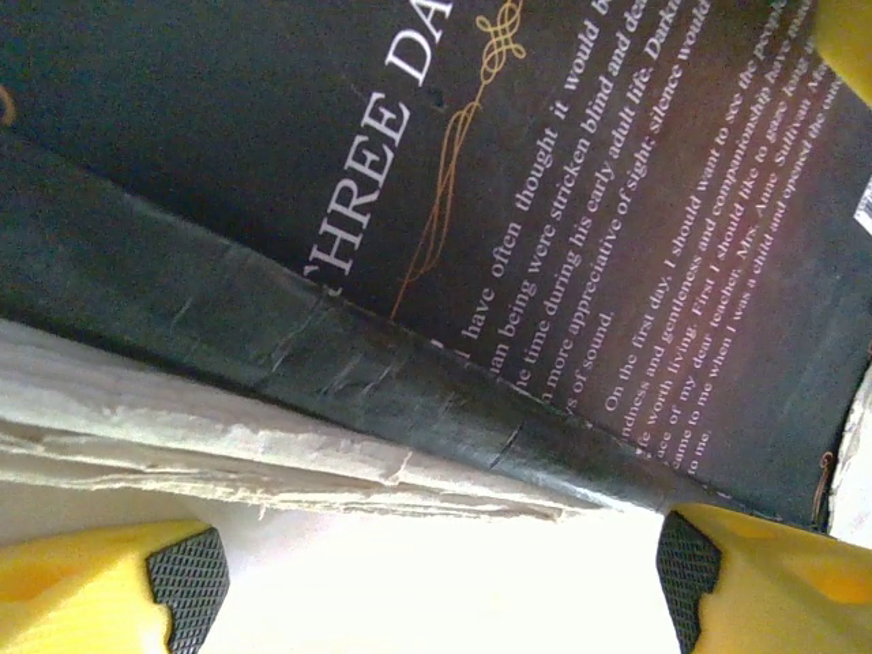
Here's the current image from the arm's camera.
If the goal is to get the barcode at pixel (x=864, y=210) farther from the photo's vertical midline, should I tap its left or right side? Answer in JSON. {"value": "left"}
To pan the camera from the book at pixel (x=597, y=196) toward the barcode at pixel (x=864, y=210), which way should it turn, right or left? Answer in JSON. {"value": "right"}
